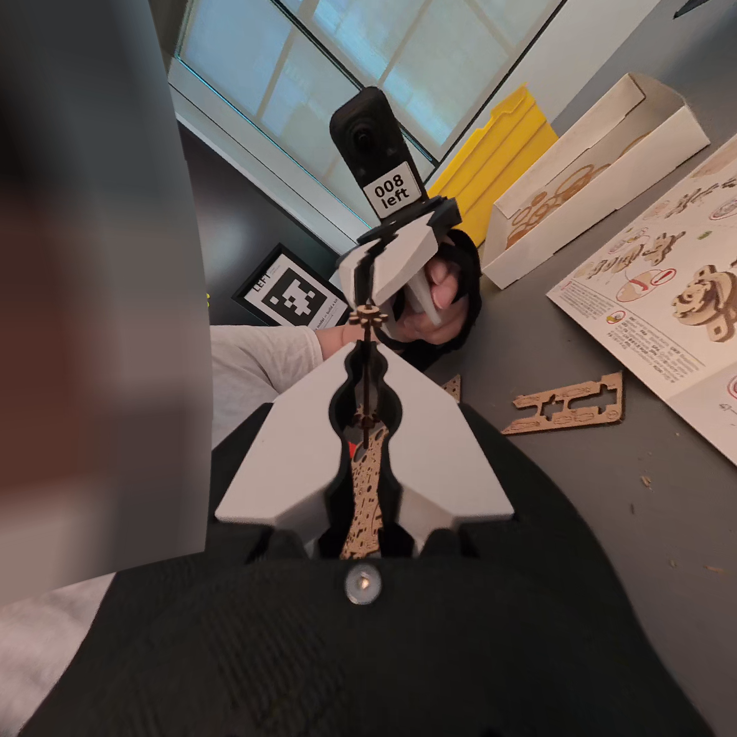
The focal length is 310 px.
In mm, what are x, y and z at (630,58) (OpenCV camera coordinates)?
(361, -427, 425)

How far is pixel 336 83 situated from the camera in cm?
230.2

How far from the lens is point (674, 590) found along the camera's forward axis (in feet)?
0.338

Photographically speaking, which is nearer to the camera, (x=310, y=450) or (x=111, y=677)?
(x=111, y=677)

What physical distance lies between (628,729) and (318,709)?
37 millimetres

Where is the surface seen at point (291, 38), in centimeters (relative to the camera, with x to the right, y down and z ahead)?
(-54.6, -235.0, 220.5)

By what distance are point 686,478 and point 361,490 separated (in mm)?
256

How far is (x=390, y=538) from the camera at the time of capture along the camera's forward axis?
224mm

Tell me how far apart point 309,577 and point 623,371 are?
186 millimetres

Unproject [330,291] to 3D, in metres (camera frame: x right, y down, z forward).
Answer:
(-0.125, -0.251, 1.013)

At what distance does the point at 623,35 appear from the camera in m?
1.910

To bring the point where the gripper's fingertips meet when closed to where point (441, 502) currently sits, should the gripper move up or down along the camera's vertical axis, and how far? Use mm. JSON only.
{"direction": "down", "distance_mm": 42}

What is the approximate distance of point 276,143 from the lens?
8.413ft

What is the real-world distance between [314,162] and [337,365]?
3064 mm

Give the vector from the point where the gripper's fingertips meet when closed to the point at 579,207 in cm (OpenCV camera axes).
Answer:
(17.8, -12.1, 10.5)

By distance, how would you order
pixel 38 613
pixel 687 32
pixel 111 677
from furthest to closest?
pixel 687 32, pixel 38 613, pixel 111 677

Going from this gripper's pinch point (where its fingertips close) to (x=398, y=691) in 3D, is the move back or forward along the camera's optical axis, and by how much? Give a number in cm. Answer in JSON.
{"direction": "back", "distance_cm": 11.3}

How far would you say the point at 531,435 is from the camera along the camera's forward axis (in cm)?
18.9

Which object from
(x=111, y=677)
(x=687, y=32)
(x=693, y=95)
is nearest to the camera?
(x=111, y=677)

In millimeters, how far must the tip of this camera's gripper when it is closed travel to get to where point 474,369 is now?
167

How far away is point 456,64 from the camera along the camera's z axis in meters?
2.141

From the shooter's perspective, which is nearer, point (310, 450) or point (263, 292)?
point (310, 450)

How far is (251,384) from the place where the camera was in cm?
39.7

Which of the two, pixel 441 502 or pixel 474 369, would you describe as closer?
pixel 441 502

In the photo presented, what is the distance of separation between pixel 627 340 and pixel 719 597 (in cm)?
10.6

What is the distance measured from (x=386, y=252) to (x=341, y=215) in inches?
112.88

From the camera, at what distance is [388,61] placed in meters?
2.195
